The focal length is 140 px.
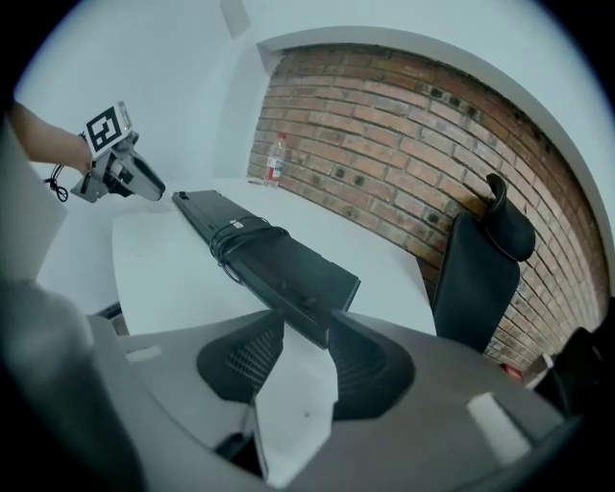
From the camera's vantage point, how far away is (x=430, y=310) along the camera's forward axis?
231 mm

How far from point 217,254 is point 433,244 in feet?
2.014

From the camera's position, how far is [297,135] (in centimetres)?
53.4

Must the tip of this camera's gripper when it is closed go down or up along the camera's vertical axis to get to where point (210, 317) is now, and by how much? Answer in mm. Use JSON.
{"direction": "down", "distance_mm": 24}

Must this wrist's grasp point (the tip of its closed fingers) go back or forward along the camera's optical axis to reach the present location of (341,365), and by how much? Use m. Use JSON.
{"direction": "back", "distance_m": 0.019}

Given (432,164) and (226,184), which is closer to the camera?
(432,164)

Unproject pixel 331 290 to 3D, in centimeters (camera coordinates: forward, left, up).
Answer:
(16.7, -2.8, -5.7)

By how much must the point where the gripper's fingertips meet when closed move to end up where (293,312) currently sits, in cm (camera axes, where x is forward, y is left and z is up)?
(3.8, 0.8, -2.1)

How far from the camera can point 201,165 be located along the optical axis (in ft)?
1.828

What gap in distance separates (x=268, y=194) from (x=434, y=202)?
1.907 ft

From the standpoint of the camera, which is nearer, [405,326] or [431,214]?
[405,326]

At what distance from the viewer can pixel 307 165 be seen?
55.8 cm

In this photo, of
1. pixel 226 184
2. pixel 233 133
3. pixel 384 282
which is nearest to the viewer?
pixel 384 282

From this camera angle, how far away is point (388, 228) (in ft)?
1.590

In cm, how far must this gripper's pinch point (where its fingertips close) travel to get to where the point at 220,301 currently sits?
9.8

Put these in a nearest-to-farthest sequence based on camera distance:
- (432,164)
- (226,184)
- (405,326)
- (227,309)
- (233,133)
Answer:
(227,309)
(405,326)
(432,164)
(226,184)
(233,133)

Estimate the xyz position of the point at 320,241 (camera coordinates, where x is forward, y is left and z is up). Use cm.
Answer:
(33.1, -3.0, 0.2)

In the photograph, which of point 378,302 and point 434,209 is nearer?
point 378,302

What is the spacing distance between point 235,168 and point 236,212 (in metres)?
0.565

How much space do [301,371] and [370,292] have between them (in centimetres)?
17.2

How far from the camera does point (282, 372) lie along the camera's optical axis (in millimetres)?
105

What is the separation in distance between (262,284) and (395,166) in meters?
0.522

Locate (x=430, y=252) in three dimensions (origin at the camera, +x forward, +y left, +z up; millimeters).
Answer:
(431, -438, -35)

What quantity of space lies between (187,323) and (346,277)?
0.641 ft

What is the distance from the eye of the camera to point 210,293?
0.145 meters

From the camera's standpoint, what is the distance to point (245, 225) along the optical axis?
24.3 centimetres

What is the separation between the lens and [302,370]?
0.111m
